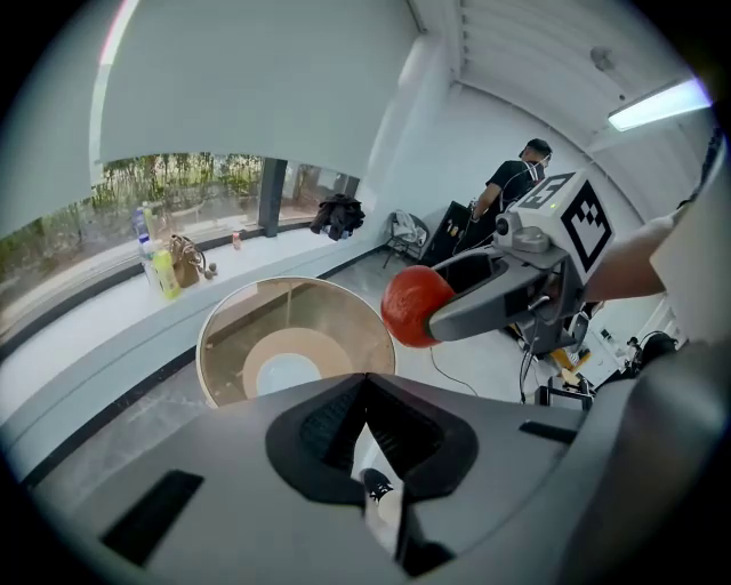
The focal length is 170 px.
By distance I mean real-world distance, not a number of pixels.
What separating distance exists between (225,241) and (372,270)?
1553 mm

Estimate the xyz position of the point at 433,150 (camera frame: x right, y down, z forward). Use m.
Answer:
(0.949, -1.994, 1.917)

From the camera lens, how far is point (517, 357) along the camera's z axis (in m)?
1.653

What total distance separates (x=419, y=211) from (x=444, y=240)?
610mm

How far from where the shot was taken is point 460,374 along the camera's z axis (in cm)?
121.4

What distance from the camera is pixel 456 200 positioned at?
213.7 centimetres

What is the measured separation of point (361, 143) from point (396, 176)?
2.038 feet

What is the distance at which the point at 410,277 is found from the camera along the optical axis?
150 mm

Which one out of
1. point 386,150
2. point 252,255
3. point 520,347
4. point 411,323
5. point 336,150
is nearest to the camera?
point 411,323

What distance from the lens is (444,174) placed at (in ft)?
6.646

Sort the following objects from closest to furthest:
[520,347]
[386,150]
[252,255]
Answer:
[252,255]
[386,150]
[520,347]

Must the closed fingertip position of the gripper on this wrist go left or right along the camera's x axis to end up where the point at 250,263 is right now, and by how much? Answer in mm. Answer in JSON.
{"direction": "left", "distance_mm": 607}

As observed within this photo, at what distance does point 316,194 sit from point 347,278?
2.803ft

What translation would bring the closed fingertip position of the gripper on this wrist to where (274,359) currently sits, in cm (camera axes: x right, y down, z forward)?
(-25.3, 12.7, 30.6)

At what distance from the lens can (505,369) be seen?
1411 mm

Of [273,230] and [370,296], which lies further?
[370,296]

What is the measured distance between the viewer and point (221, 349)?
0.402m

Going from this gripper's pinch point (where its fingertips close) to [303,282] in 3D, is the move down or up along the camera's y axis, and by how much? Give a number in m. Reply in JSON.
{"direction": "up", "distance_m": 0.097}

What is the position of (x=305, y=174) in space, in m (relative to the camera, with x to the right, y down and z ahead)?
(-0.467, -0.922, 1.149)

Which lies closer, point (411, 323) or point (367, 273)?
point (411, 323)

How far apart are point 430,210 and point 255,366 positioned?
106.63 inches

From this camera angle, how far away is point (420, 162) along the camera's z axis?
2.058 m

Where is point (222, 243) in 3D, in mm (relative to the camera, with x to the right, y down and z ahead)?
(-828, -281, 808)

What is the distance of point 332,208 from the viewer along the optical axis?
1432 millimetres

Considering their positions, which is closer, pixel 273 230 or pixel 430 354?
pixel 273 230

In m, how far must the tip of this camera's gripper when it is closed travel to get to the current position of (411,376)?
1.142

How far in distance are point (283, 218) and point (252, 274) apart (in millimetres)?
662
